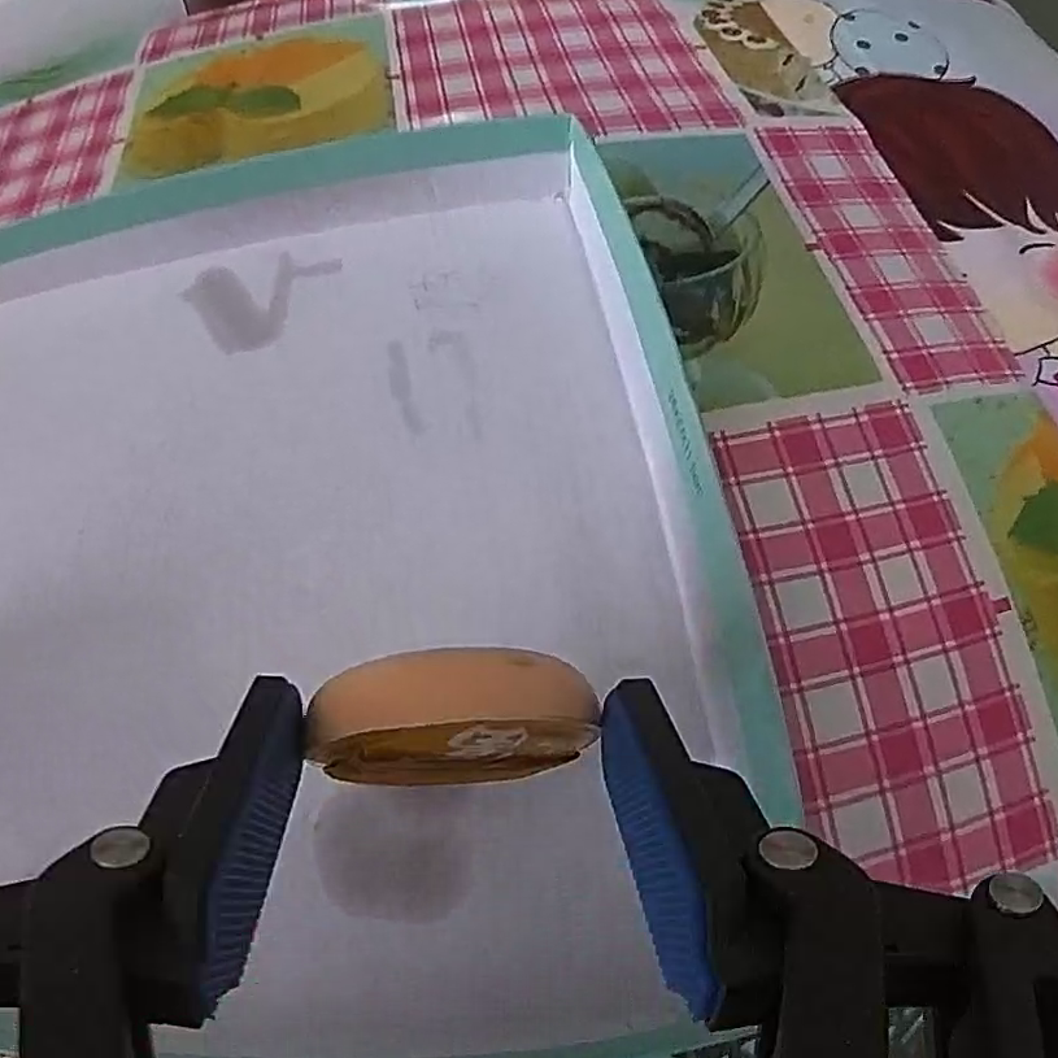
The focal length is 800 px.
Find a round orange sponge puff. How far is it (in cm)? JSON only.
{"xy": [449, 715], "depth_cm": 10.7}
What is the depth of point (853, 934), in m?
0.060
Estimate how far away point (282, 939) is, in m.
0.139
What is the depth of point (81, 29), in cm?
37.5
